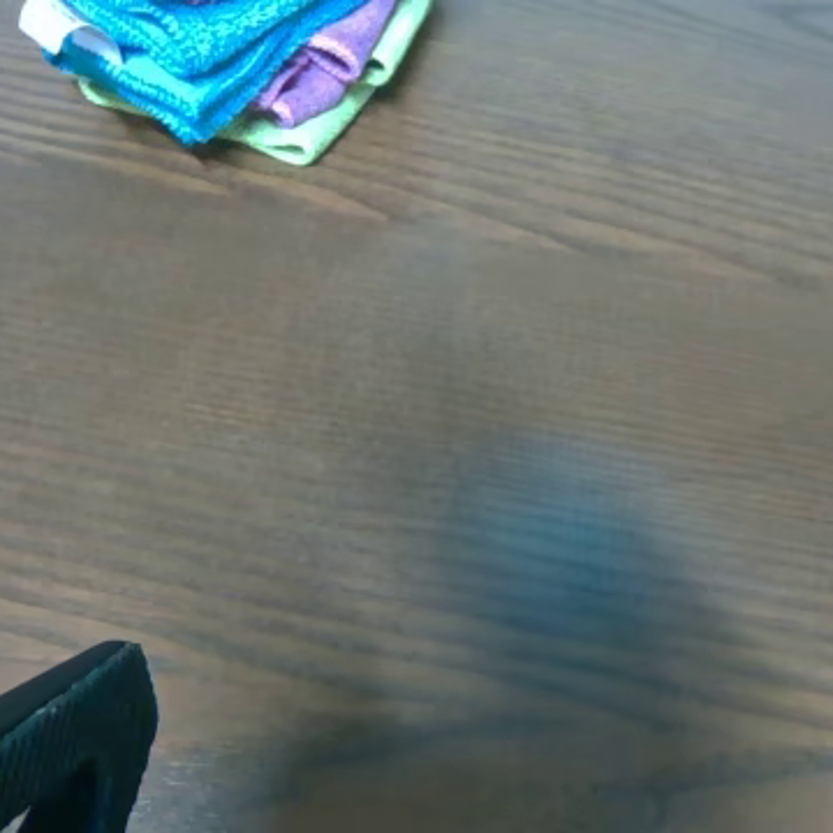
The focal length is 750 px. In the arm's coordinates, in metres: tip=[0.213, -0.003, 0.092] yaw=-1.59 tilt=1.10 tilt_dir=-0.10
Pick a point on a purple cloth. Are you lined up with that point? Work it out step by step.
Purple cloth: at (325, 68)
Spot straight below the gripper: (419, 815)
Error right in the image ≈ -0.056 m
Error up in the image ≈ 0.256 m
Image right, in the arm's axes = (cos(yaw), sin(yaw)) = (cos(-1.59), sin(-1.59)) = (-0.019, -1.000)
Image up, in the arm's axes = (-sin(yaw), cos(yaw)) = (1.000, -0.019)
Move = error right × image right + error up × image up = -0.056 × (-0.019, -1.000) + 0.256 × (1.000, -0.019) = (0.257, 0.051) m
Target = tip + move = (0.213, -0.003) + (0.257, 0.051) = (0.470, 0.048) m
Length of the move = √(0.257² + 0.051²) = 0.262 m
Lined up (within 0.02 m)? 0.262 ≥ 0.02, so no
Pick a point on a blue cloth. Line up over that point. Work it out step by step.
Blue cloth: at (195, 100)
Spot straight below the gripper: (419, 815)
Error right in the image ≈ -0.094 m
Error up in the image ≈ 0.213 m
Image right, in the arm's axes = (cos(yaw), sin(yaw)) = (cos(-1.59), sin(-1.59)) = (-0.019, -1.000)
Image up, in the arm's axes = (-sin(yaw), cos(yaw)) = (1.000, -0.019)
Move = error right × image right + error up × image up = -0.094 × (-0.019, -1.000) + 0.213 × (1.000, -0.019) = (0.215, 0.090) m
Target = tip + move = (0.213, -0.003) + (0.215, 0.090) = (0.428, 0.087) m
Length of the move = √(0.215² + 0.090²) = 0.233 m
Lined up to begin with (within 0.02 m)? 0.233 ≥ 0.02, so no
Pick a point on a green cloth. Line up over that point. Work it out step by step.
Green cloth: at (297, 142)
Spot straight below the gripper: (419, 815)
Error right in the image ≈ -0.064 m
Error up in the image ≈ 0.234 m
Image right, in the arm's axes = (cos(yaw), sin(yaw)) = (cos(-1.59), sin(-1.59)) = (-0.019, -1.000)
Image up, in the arm's axes = (-sin(yaw), cos(yaw)) = (1.000, -0.019)
Move = error right × image right + error up × image up = -0.064 × (-0.019, -1.000) + 0.234 × (1.000, -0.019) = (0.235, 0.060) m
Target = tip + move = (0.213, -0.003) + (0.235, 0.060) = (0.448, 0.057) m
Length of the move = √(0.235² + 0.060²) = 0.243 m
Lined up to begin with (within 0.02 m)? 0.243 ≥ 0.02, so no
